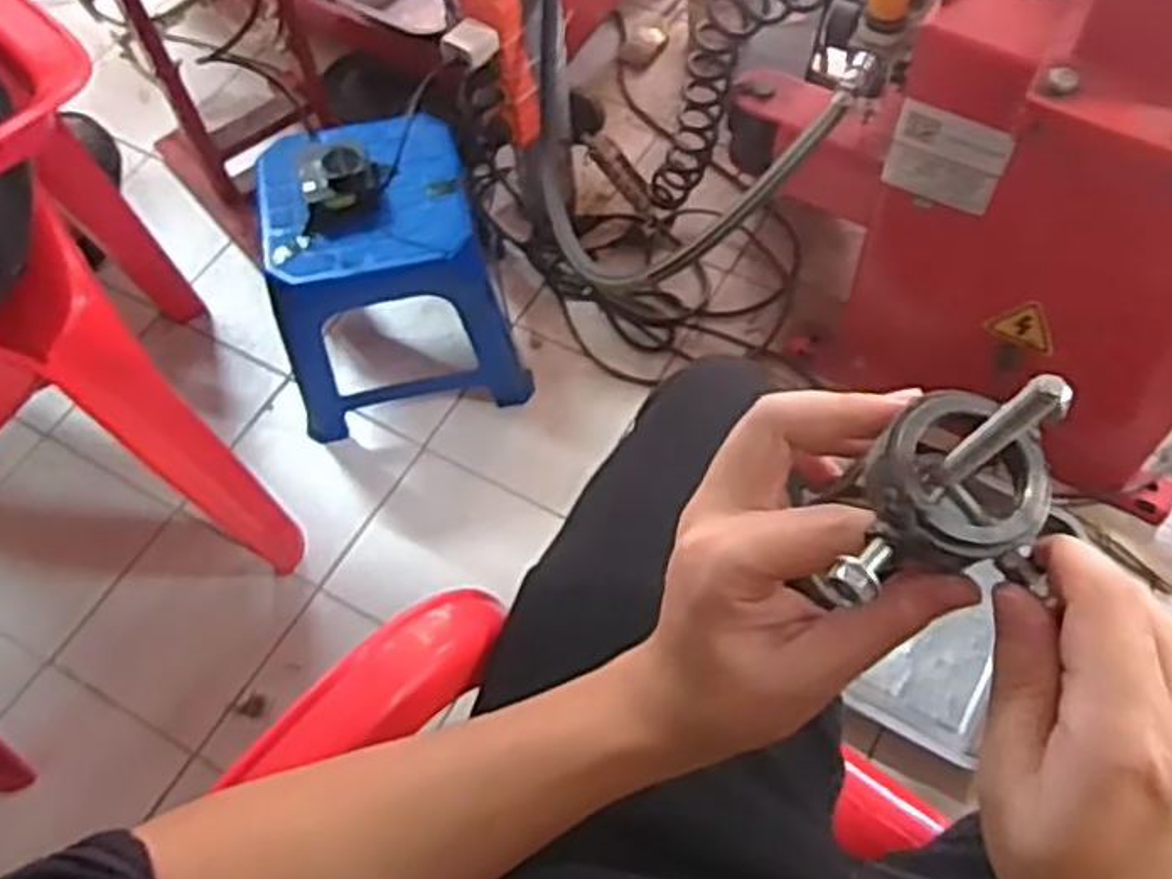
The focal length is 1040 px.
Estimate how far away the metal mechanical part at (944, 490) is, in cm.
28.2
